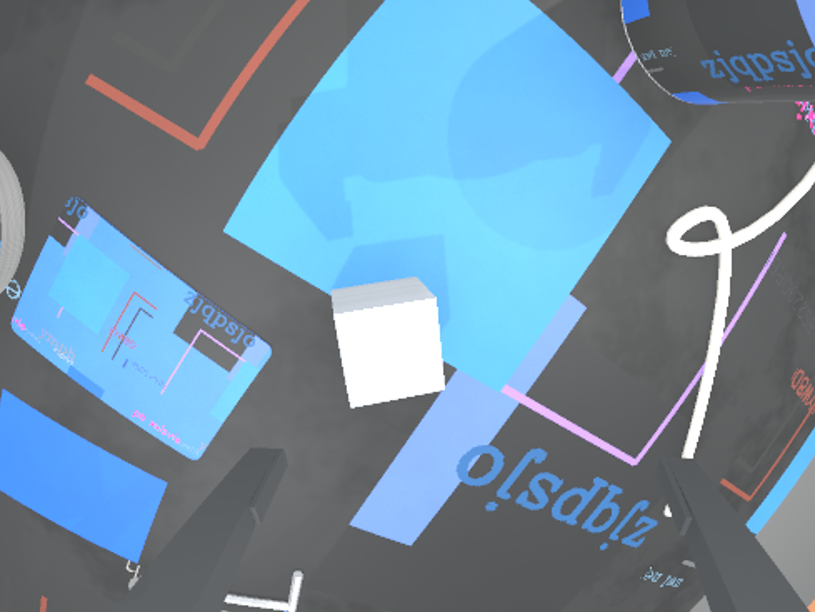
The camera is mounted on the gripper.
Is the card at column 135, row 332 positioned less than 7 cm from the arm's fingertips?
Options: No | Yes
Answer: No
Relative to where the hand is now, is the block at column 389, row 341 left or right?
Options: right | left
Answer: left
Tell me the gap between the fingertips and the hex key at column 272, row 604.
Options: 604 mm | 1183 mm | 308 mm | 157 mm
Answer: 157 mm
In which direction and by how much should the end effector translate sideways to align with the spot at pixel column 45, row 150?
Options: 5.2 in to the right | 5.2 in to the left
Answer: 5.2 in to the left
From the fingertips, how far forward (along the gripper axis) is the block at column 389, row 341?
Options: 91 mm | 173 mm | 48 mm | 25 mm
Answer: 48 mm
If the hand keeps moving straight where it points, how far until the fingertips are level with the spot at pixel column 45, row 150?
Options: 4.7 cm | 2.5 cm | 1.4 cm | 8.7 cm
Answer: 4.7 cm
